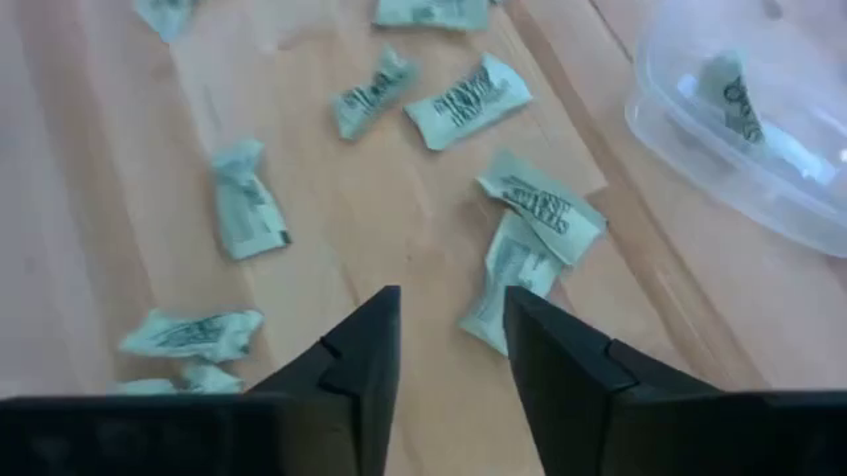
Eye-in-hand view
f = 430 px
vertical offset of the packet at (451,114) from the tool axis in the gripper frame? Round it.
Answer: 4 cm up
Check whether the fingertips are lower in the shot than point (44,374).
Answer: no
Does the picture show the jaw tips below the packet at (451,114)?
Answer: yes
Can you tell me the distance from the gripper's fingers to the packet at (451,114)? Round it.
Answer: 13 cm
